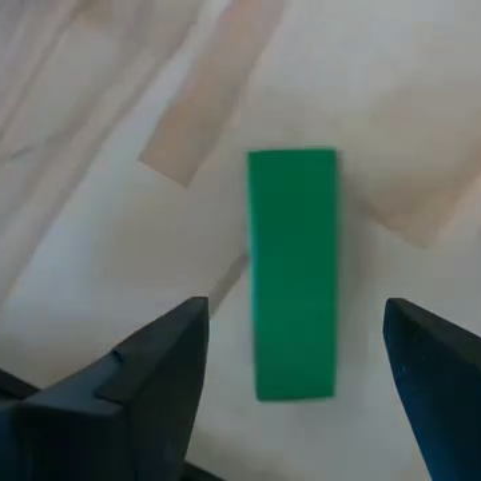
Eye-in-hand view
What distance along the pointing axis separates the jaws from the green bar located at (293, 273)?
14 millimeters
